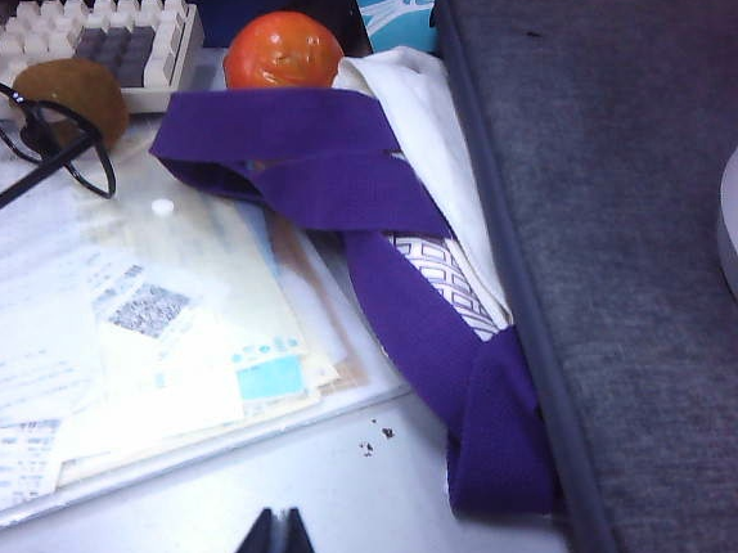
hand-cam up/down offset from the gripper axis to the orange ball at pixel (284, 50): Up: 2.0 centimeters.
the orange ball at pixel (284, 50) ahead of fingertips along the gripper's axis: 31.9 centimeters.
